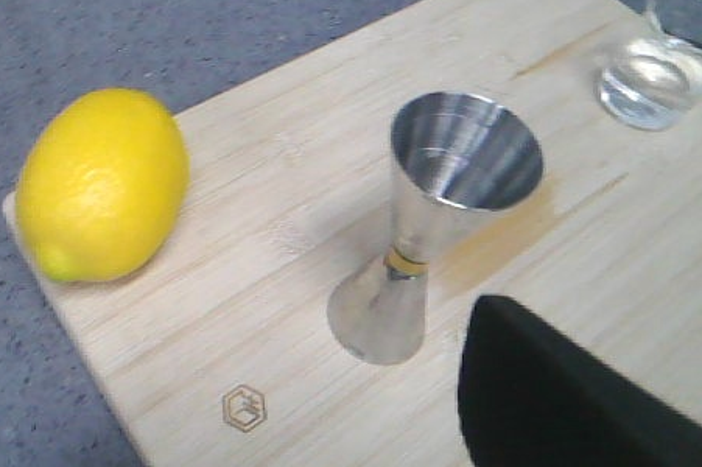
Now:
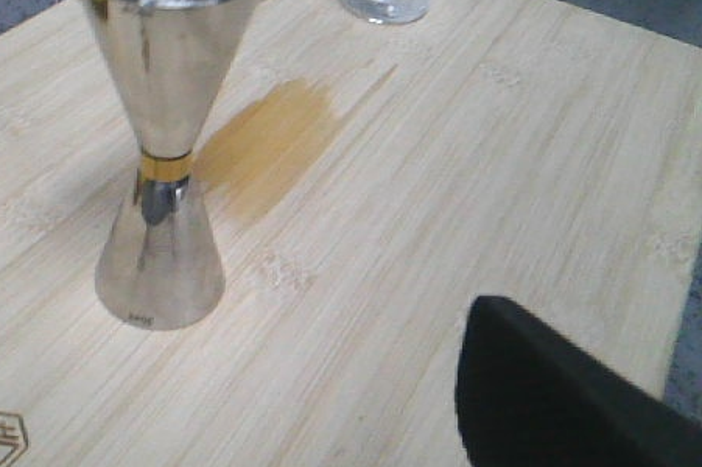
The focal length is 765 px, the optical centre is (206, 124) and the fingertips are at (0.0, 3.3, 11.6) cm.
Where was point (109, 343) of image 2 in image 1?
[330, 360]
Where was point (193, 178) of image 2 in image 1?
[425, 272]
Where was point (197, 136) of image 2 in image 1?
[439, 251]
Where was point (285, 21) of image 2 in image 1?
[538, 100]
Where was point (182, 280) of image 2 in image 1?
[394, 336]
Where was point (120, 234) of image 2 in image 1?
[356, 285]
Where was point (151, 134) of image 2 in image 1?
[405, 243]
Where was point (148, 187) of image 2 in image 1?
[389, 269]
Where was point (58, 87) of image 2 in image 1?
[328, 124]
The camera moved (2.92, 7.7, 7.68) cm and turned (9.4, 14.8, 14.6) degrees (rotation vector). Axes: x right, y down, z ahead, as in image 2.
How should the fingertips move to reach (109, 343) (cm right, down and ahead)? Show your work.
Same point in image 1: (330, 360)
Lens distortion: small
With the camera's turn undone = (330, 360) rotated by (-9.4, -14.8, -14.6) degrees = (209, 483)
Shift in y = 483 - 343 = 140 px
Pixels from centre = 483 - 124 = 359 px
Depth = (focal length * move down - pixels from centre * move ahead) / shift = (765 * 7.7 - 359 * 7.68) / 140 = (5890.5 - 2757.12) / 140 = 3133.38 / 140 = 22.4 cm
Right of the camera = (x - centre x) * depth / focal length = (109 - 206) * 22.4 / 765 = -2.8 cm
Down from the camera = (y - centre y) * depth / focal length = (343 - 124) * 22.4 / 765 = 6.4 cm
Offset = (right, down, depth) - fingertips = (-2.8, 6.4, 22.4) - (0.0, 3.3, 11.6) = (-2.8, 3.1, 10.8) cm
Would closing now pinch that exact spot? no
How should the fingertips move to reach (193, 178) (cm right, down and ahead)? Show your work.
Same point in image 1: (425, 272)
Lens distortion: small
With the camera's turn undone = (425, 272) rotated by (-9.4, -14.8, -14.6) degrees = (273, 361)
Shift in y = 361 - 178 = 183 px
Pixels from centre = 361 - 124 = 237 px
Depth = (focal length * move down - pixels from centre * move ahead) / shift = (765 * 7.7 - 237 * 7.68) / 183 = (5890.5 - 1820.16) / 183 = 4070.34 / 183 = 22.2 cm
Right of the camera = (x - centre x) * depth / focal length = (193 - 206) * 22.2 / 765 = -0.4 cm
Down from the camera = (y - centre y) * depth / focal length = (178 - 124) * 22.2 / 765 = 1.6 cm
Offset = (right, down, depth) - fingertips = (-0.4, 1.6, 22.2) - (0.0, 3.3, 11.6) = (-0.4, -1.7, 10.6) cm
Would closing now pinch that exact spot? no
